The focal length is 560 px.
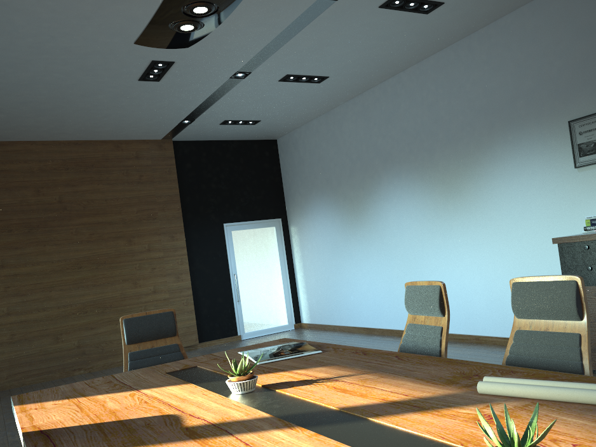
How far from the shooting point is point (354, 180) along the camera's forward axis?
900 centimetres

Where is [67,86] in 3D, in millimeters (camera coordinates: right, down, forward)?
(-2710, -1604, 6699)

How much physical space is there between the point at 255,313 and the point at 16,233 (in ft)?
13.9

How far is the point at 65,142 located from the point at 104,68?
10.6 feet

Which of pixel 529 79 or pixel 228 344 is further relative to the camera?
pixel 228 344

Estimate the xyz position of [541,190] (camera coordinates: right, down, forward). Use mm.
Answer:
(2620, -358, 6074)

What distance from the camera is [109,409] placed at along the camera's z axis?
2.50 metres

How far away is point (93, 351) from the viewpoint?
8885 mm

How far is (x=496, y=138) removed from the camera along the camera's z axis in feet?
21.4

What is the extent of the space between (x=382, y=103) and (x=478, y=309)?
325cm

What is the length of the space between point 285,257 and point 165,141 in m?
3.10

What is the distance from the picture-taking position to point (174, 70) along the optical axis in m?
6.63

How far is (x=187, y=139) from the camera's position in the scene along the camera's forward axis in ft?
33.1

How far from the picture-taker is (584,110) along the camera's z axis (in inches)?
220

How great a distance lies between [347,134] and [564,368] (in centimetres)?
689

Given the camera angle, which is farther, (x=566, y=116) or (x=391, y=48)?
(x=391, y=48)

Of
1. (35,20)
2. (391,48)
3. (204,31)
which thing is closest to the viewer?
(204,31)

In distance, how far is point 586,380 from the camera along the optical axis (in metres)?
1.96

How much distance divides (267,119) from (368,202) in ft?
7.37

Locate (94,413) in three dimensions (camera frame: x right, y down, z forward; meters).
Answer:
(-0.90, 0.84, 2.47)

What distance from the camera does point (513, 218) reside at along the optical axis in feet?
21.0

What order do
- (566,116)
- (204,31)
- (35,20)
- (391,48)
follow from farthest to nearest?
(391,48)
(566,116)
(35,20)
(204,31)

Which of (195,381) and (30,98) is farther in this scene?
(30,98)
